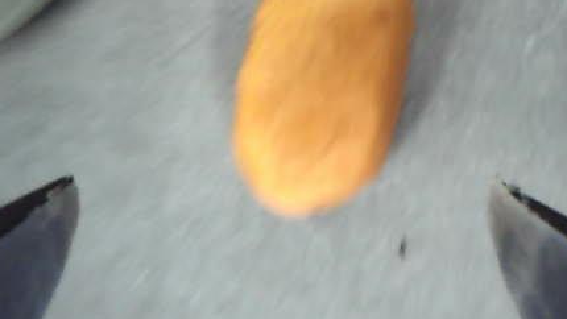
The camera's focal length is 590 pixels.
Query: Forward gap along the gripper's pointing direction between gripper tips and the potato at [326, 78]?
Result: 7.4 cm
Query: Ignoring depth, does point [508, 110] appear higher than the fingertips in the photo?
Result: yes
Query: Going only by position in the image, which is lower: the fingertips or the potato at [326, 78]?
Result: the fingertips
